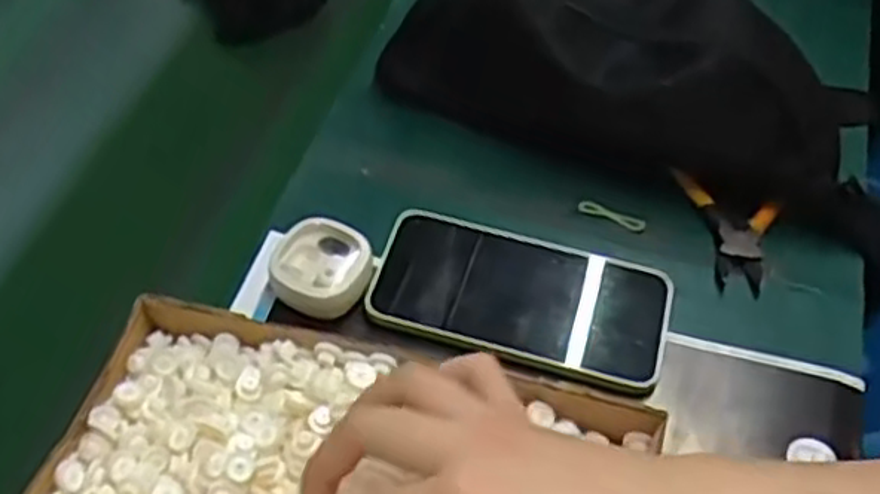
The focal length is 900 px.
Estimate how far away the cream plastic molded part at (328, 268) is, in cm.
49.4
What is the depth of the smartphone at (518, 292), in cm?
50.5
